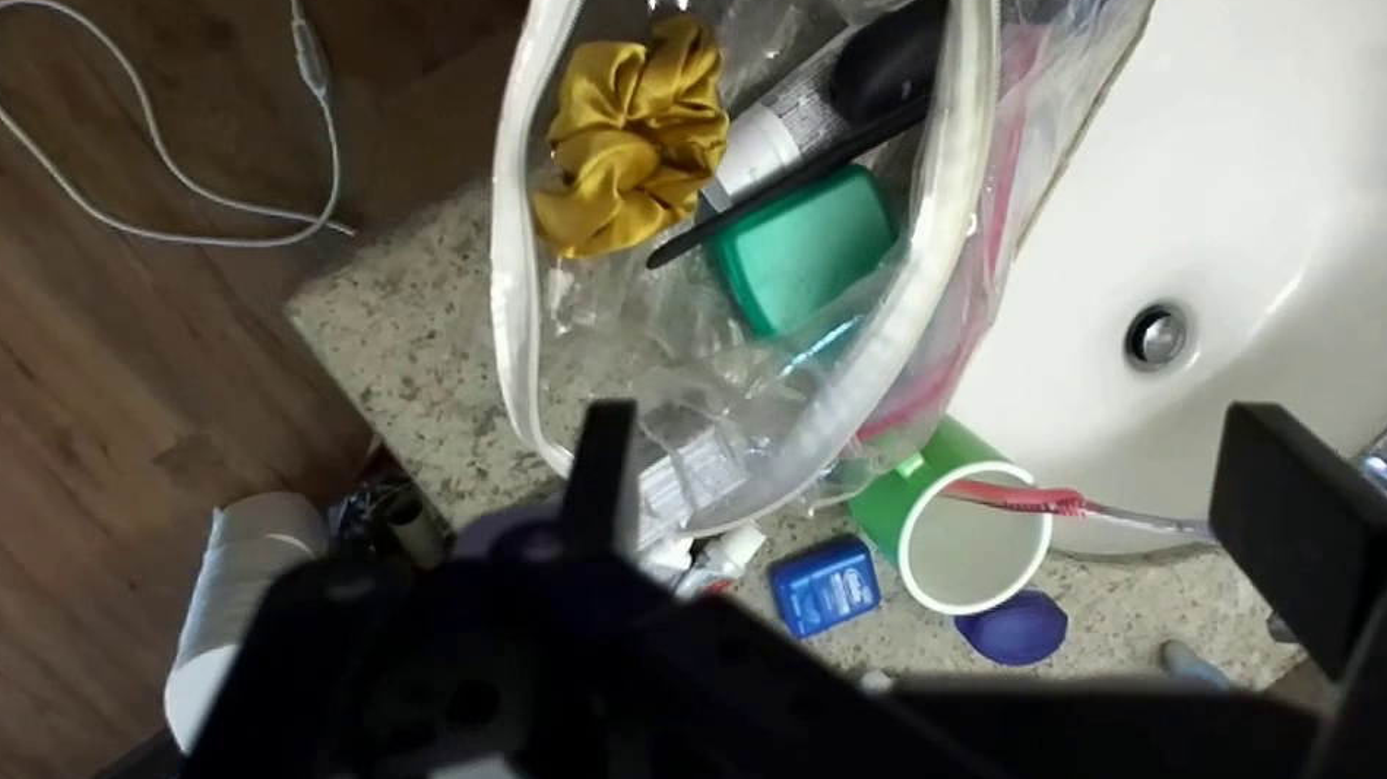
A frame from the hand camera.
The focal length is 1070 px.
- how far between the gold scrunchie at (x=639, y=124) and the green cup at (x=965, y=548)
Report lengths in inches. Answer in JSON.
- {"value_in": 10.0}
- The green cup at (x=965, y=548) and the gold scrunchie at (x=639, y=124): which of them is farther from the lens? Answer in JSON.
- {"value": "green cup"}
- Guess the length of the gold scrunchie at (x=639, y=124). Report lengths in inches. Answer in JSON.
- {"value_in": 3.4}
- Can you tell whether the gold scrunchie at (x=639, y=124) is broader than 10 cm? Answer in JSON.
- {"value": false}
